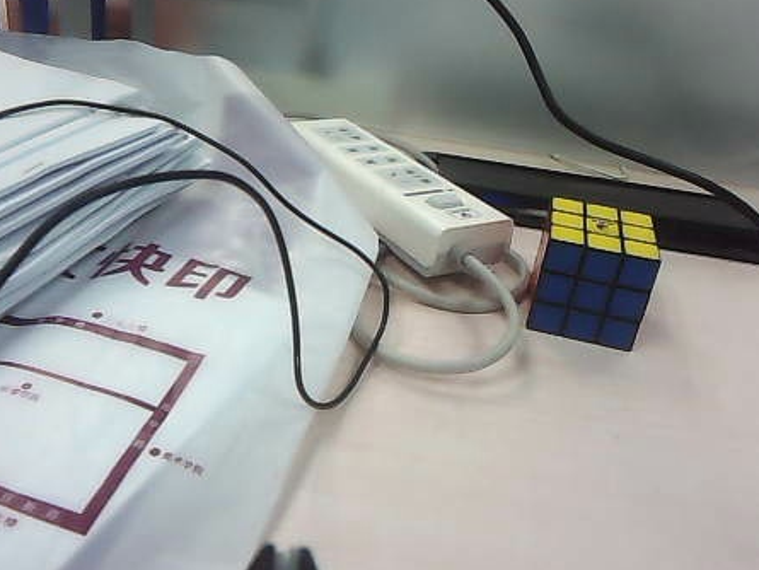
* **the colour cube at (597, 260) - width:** 6.0 cm
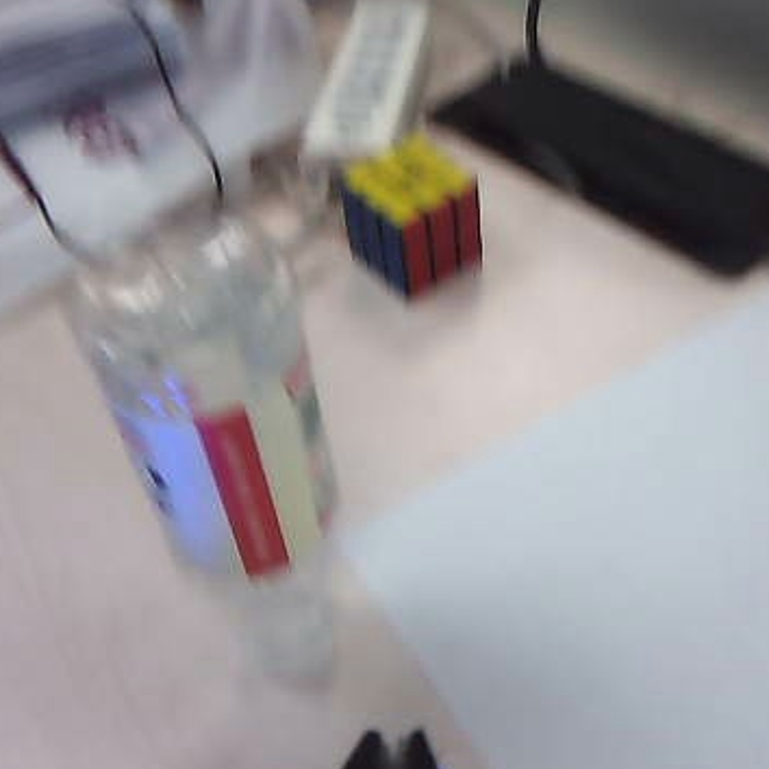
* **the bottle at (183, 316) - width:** 5.8 cm
